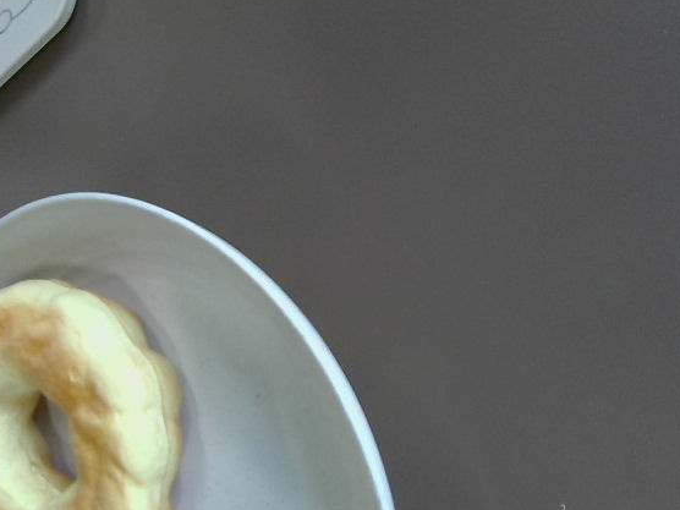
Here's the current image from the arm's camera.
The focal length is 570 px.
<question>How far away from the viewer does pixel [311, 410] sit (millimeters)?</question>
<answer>approximately 171 millimeters</answer>
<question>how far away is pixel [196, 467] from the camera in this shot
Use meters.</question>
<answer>approximately 0.189 meters</answer>
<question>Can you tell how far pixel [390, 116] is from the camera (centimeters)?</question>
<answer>approximately 27.5 centimeters</answer>
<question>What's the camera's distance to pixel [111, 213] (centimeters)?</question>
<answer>approximately 17.3 centimeters</answer>
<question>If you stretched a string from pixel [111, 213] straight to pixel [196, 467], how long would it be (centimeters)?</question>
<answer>approximately 8.8 centimeters</answer>
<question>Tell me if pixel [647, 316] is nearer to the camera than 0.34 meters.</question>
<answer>yes</answer>
